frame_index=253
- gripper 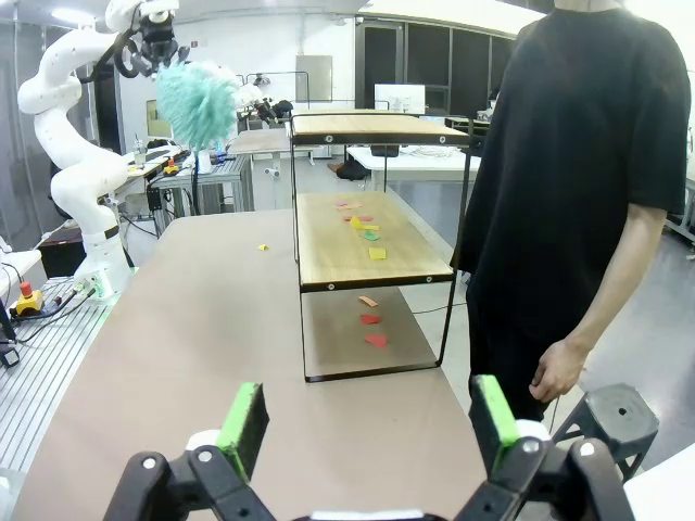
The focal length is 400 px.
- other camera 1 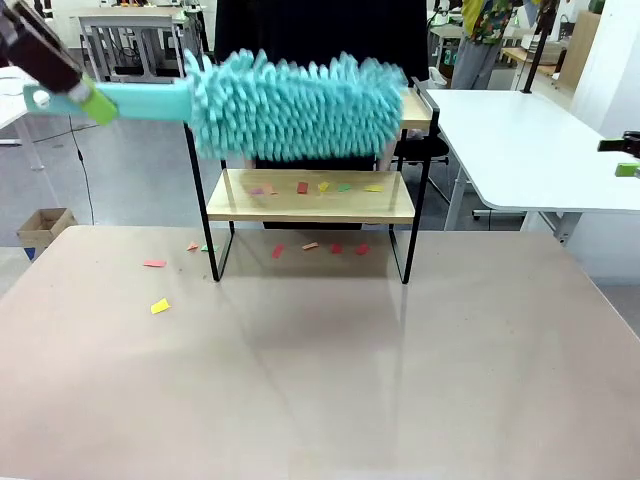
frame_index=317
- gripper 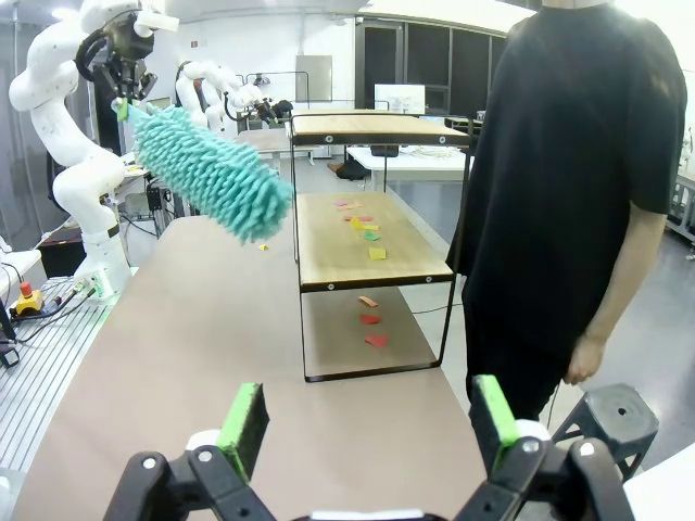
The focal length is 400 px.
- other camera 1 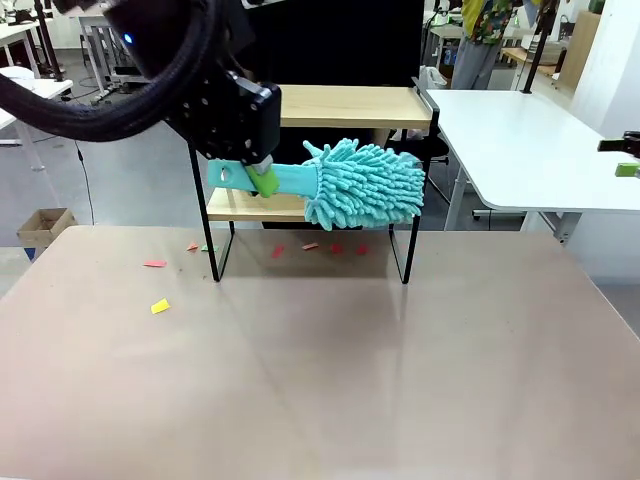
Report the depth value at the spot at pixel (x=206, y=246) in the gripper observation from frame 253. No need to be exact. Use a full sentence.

The z-distance from the camera to the spot at pixel (x=206, y=246) in the gripper observation from frame 253 is 1.05 m.

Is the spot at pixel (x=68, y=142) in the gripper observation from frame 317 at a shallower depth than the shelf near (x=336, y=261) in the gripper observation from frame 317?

No.

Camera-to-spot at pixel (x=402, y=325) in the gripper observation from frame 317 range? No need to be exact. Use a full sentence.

The picture puts the spot at pixel (x=402, y=325) in the gripper observation from frame 317 at a depth of 0.65 m.

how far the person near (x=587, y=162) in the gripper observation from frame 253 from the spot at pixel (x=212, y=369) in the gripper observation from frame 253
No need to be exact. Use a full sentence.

The person near (x=587, y=162) in the gripper observation from frame 253 and the spot at pixel (x=212, y=369) in the gripper observation from frame 253 sit about 0.63 m from each other.

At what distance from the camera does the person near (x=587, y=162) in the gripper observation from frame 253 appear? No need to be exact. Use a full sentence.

The depth of the person near (x=587, y=162) in the gripper observation from frame 253 is 0.46 m.

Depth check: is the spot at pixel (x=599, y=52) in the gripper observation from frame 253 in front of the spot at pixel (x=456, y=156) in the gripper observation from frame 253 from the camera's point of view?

Yes.

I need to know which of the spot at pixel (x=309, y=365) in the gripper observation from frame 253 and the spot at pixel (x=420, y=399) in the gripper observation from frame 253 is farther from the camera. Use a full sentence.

Of the spot at pixel (x=309, y=365) in the gripper observation from frame 253 and the spot at pixel (x=420, y=399) in the gripper observation from frame 253, the more remote from the camera is the spot at pixel (x=309, y=365) in the gripper observation from frame 253.

